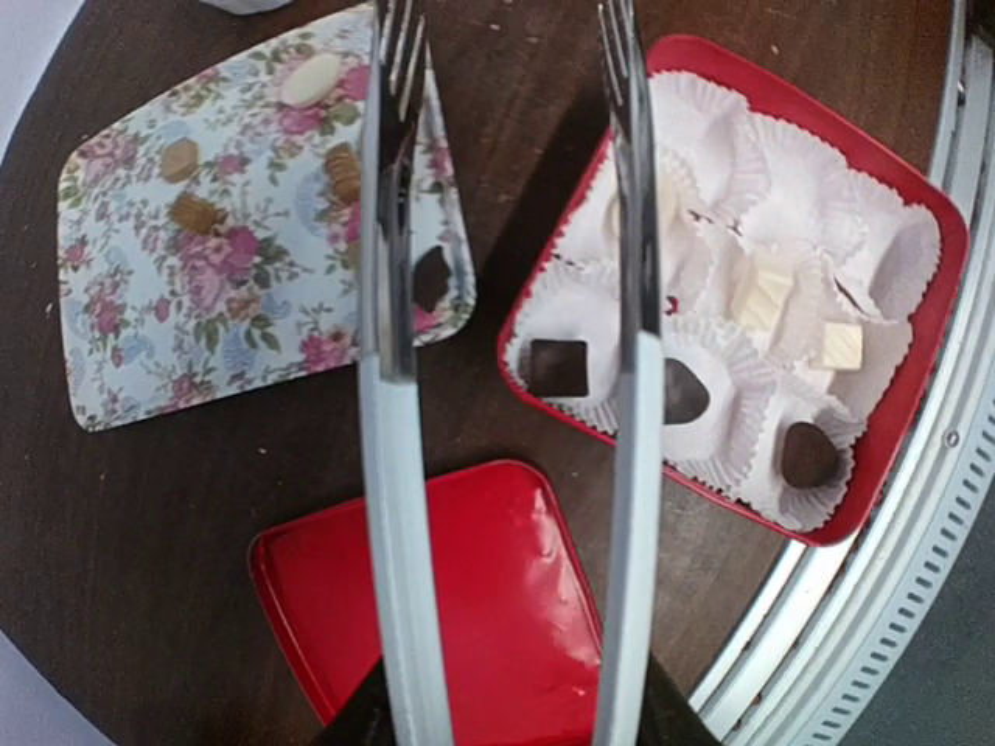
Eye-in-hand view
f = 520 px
left-right and up-down from the gripper axis to the flowered tray located at <156, 311> ... 22.9 centimetres left, 1.6 centimetres up
the red lid located at <311, 620> lateral displacement from the jaws ... 12.3 centimetres left
Vertical direction from the tool axis to the red box located at <686, 55> in wrist view ... Up
